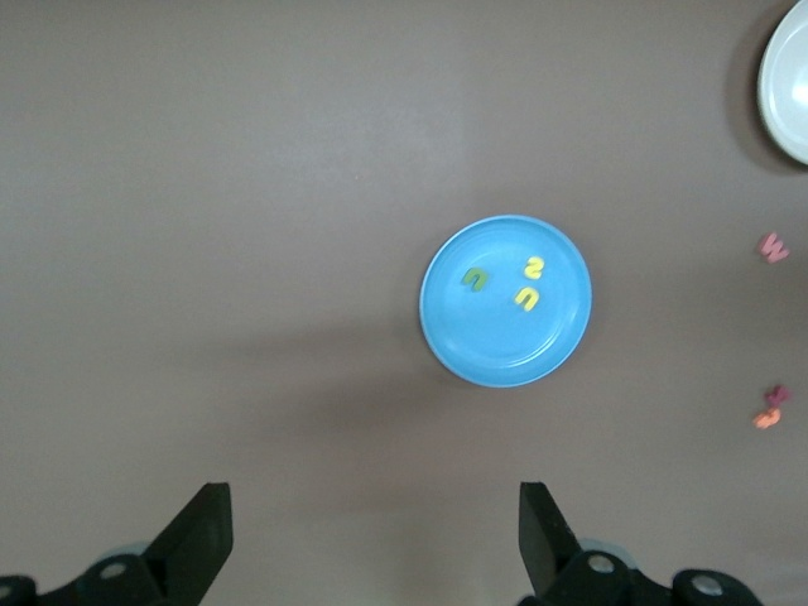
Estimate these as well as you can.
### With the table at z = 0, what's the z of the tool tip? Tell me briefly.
The drop is 411 mm.

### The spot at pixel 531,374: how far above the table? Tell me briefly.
It's 20 mm up.

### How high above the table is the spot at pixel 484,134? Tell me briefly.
It's 0 mm up.

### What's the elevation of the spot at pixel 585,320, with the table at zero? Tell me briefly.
Its height is 26 mm.

